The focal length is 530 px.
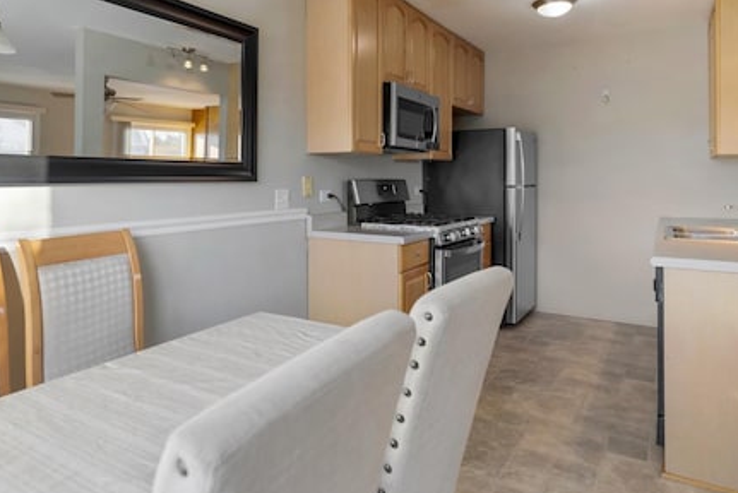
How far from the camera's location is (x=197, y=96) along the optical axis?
2.26m

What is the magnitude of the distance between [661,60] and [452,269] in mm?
2441

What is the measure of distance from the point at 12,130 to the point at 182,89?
756mm

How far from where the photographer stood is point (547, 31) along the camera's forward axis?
4012mm

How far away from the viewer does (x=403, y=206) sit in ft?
13.1

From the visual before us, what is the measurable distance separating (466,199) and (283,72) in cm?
199

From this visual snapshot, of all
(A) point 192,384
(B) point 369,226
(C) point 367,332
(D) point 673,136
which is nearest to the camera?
(C) point 367,332

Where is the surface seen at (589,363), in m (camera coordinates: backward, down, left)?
(-3.43, 0.71, -1.35)

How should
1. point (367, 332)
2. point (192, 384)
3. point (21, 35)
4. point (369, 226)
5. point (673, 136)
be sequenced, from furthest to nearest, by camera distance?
point (673, 136) > point (369, 226) > point (21, 35) > point (192, 384) > point (367, 332)

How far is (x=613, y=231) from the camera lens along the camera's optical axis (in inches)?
171

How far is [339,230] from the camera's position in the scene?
3.07 m

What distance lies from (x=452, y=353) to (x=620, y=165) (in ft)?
12.6

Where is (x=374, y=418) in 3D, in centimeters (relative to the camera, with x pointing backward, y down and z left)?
(-72, 22, 0)

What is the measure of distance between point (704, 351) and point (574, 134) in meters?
2.70

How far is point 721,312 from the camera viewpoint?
2.04 m

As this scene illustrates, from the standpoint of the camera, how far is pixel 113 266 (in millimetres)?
1764

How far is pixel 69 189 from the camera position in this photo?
179 centimetres

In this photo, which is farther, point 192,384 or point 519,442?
point 519,442

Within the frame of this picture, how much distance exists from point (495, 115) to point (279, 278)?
280cm

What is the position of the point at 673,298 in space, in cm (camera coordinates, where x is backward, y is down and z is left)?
(-211, 19, -115)

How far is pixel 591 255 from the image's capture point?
444cm

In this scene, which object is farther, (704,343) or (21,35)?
(704,343)

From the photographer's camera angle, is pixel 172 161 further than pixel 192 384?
Yes
